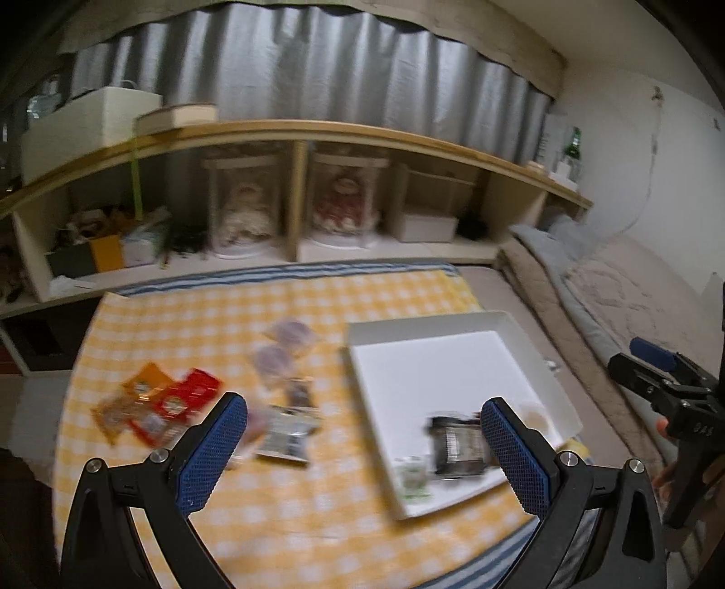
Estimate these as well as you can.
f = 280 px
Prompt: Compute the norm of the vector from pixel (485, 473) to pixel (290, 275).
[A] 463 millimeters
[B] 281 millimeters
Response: A

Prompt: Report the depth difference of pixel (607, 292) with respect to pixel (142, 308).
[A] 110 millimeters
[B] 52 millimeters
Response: A

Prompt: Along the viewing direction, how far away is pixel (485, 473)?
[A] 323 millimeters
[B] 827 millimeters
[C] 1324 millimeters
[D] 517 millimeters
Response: A

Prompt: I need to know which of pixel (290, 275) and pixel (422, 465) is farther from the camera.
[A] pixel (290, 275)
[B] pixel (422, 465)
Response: A

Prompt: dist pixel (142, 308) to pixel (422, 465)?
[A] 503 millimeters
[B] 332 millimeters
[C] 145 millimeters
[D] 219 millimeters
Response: A

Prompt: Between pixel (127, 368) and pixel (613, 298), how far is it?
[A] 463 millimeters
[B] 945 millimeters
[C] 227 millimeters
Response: B

